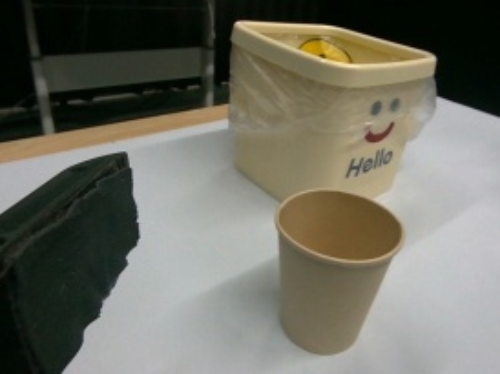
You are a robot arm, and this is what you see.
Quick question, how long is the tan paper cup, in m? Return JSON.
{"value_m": 0.098}
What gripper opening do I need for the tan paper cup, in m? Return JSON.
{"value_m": 0.059}
